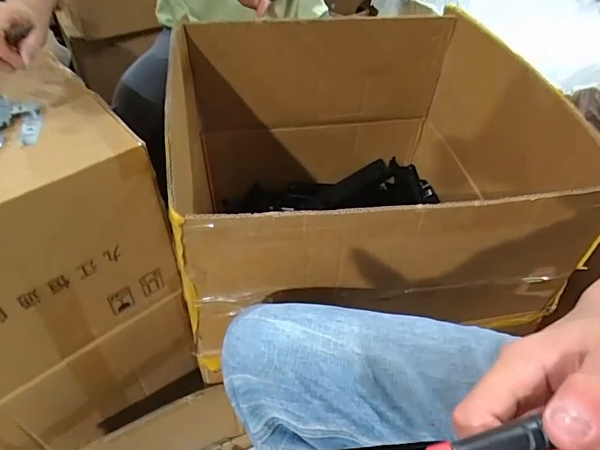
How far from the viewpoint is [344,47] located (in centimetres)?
85.7

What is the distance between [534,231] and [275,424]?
0.360 meters

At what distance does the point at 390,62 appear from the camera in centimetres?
89.2

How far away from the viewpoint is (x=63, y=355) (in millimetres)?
627

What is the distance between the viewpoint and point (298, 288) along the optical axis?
0.555 metres

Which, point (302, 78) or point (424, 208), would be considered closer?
point (424, 208)

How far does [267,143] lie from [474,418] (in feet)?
3.023

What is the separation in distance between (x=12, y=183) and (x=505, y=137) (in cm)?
69.3

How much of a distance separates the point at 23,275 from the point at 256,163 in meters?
0.654

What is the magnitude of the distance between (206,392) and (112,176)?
0.326 meters

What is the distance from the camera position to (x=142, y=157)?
0.532m

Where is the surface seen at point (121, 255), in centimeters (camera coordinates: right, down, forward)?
(-22.7, 3.9, 59.5)

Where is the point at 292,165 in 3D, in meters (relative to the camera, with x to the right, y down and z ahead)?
(-0.018, -0.146, 1.122)

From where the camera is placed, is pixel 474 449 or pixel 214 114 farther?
pixel 214 114

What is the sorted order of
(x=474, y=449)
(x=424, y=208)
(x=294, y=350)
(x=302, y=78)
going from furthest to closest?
1. (x=302, y=78)
2. (x=424, y=208)
3. (x=294, y=350)
4. (x=474, y=449)

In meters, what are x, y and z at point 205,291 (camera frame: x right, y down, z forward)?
(-0.109, 0.077, 0.539)

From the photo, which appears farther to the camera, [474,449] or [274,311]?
[274,311]

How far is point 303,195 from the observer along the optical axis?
1175 millimetres

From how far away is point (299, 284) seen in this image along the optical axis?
1.798 feet

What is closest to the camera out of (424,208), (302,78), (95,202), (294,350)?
(294,350)

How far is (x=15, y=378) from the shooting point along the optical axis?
59.7 cm

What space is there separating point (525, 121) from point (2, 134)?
2.340ft

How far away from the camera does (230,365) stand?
448mm
